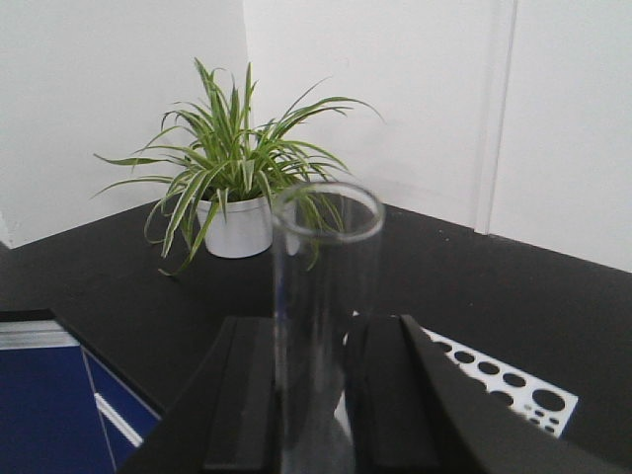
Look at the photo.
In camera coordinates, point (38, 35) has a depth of 965 mm.
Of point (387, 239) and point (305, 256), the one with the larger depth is point (387, 239).
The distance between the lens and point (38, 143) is 1015 mm.
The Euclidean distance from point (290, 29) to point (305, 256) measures 1240 mm.
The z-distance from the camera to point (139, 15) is 1108 mm.
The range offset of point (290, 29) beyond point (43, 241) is 163 mm.
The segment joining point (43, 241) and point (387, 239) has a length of 740 mm.
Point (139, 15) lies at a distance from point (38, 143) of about 365 mm.
